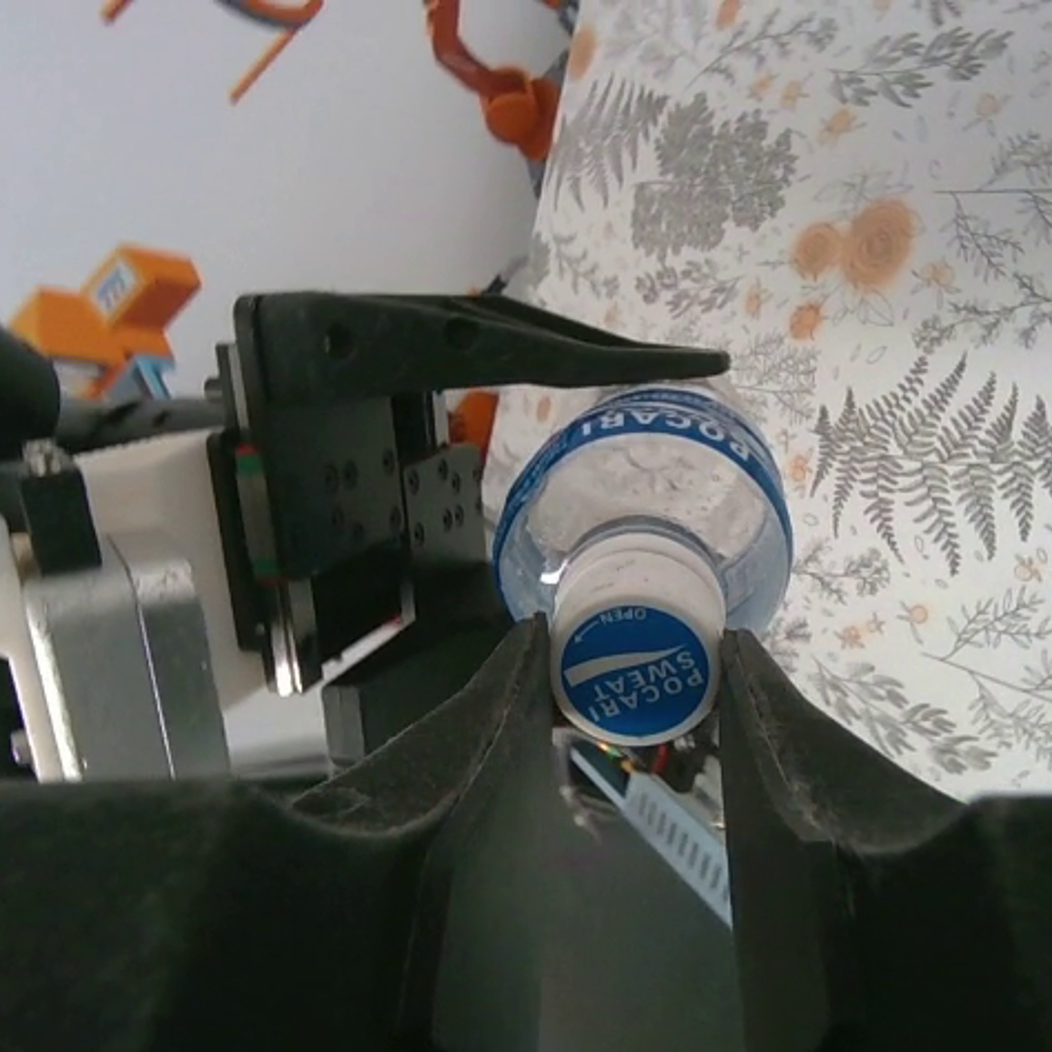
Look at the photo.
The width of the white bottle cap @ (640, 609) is 2.7 cm.
